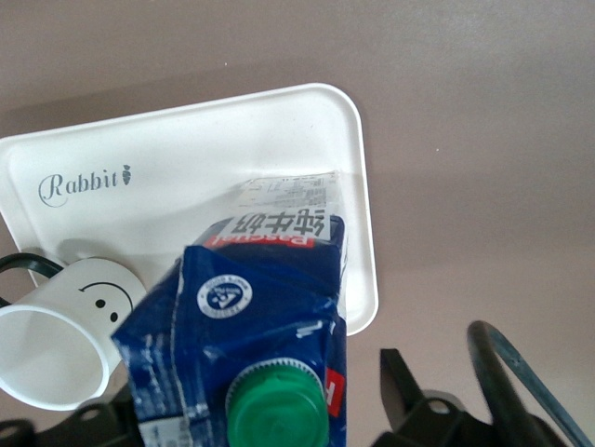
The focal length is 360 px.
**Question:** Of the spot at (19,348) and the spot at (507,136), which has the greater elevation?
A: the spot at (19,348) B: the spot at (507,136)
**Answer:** A: the spot at (19,348)

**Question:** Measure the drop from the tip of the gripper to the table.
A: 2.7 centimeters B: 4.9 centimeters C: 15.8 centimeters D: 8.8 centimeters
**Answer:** C: 15.8 centimeters

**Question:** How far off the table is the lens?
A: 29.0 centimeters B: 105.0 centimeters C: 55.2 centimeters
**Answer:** A: 29.0 centimeters

